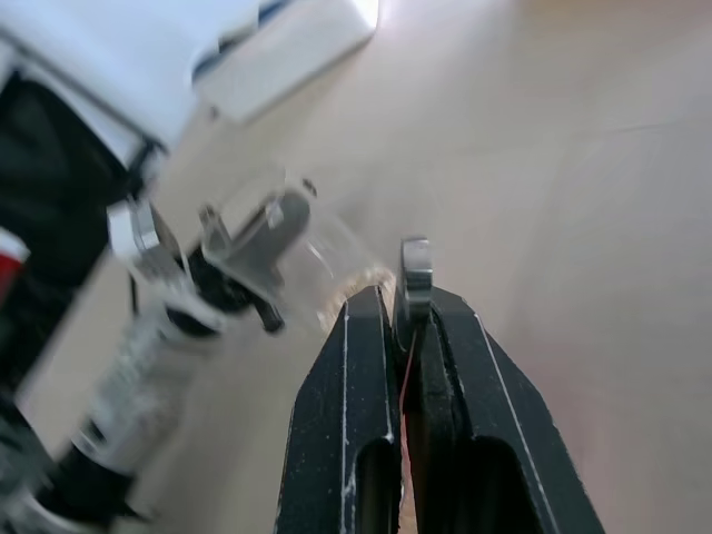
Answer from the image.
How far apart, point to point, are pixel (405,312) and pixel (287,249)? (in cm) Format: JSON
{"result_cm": 18.0}

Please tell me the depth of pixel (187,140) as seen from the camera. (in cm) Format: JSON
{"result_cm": 76.8}

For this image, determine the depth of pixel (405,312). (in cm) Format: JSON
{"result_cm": 6.9}

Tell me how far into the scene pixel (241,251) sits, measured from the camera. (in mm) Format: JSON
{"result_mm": 227}

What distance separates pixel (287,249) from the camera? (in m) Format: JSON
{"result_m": 0.243}

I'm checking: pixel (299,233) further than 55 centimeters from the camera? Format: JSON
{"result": false}

